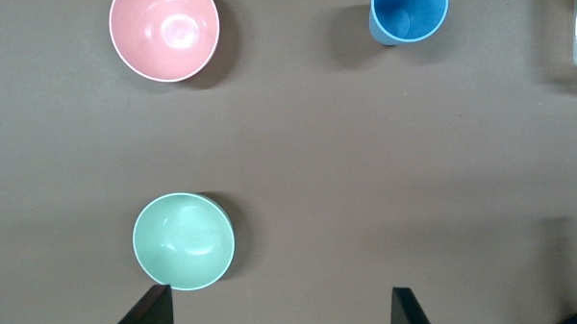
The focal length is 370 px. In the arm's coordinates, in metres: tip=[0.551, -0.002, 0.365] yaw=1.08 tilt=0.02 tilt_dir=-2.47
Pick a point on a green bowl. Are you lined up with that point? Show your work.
Green bowl: pixel (183, 235)
Going straight down, the gripper lands at: (304, 174)
Offset right in the image: about -0.177 m
Offset up in the image: about -0.088 m
Image right, in the arm's axes = (cos(yaw), sin(yaw)) = (cos(1.08), sin(1.08)) = (0.471, 0.882)
Image up, in the arm's axes = (-sin(yaw), cos(yaw)) = (-0.882, 0.471)
Move = offset right * image right + offset up * image up = -0.177 * (0.471, 0.882) + (-0.088) * (-0.882, 0.471) = (-0.006, -0.198) m
Target = tip + move = (0.551, -0.002) + (-0.006, -0.198) = (0.545, -0.200) m
Distance to move = sqrt((-0.006)^2 + (-0.198)^2) = 0.198 m
Lined up (within 0.02 m)? 0.198 >= 0.02, so no
